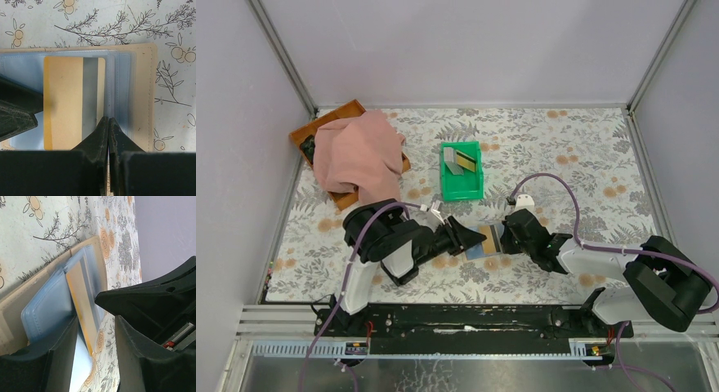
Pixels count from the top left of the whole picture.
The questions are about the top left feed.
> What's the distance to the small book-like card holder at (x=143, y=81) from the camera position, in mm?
143
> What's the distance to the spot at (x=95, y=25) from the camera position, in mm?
155
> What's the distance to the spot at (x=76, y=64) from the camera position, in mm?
149
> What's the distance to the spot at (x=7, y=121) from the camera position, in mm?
128
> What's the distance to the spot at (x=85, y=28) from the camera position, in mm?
158
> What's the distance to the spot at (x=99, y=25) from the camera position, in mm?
154
